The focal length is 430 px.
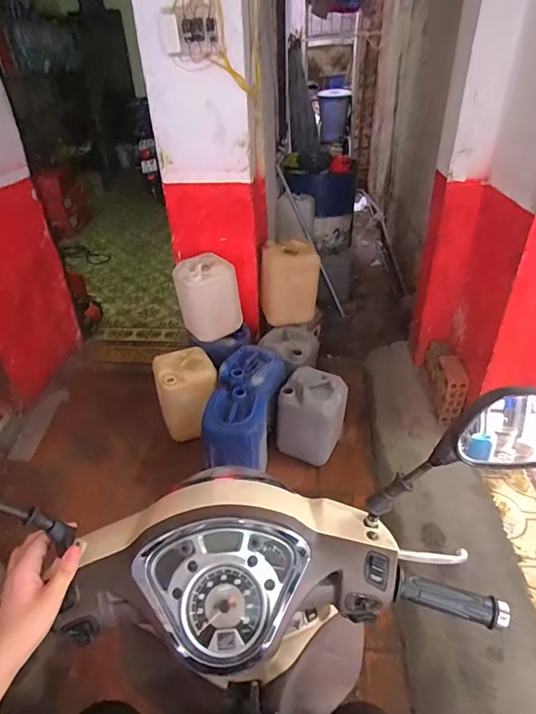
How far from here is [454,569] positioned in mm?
1499

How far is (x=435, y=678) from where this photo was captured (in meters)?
1.186

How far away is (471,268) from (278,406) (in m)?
1.101

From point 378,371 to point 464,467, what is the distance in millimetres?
748

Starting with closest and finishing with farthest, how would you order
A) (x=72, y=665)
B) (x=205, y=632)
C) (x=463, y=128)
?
(x=205, y=632) < (x=72, y=665) < (x=463, y=128)

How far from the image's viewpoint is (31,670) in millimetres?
1259

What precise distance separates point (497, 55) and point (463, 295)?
956 millimetres

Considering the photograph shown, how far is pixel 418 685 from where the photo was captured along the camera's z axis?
3.916 ft

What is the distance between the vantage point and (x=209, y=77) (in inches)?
63.60

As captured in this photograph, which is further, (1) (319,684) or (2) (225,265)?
(2) (225,265)

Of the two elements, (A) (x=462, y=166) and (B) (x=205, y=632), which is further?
(A) (x=462, y=166)

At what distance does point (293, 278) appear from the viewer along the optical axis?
2029mm

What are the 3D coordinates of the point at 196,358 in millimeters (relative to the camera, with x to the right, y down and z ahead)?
(-323, 7, 1954)

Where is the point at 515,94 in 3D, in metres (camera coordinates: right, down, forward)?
(0.846, -0.896, 1.471)

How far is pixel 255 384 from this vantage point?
5.995 feet

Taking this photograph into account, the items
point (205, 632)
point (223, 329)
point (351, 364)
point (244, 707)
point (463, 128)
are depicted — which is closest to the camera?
point (205, 632)

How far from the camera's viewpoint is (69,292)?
92.64 inches

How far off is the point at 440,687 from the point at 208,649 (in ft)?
3.432

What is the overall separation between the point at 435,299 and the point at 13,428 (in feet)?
7.004

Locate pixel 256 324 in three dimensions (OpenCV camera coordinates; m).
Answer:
(-0.060, -0.168, 2.247)

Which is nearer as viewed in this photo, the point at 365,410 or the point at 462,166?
the point at 462,166

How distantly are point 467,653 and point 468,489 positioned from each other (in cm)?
57.9

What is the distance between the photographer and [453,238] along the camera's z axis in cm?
195.7
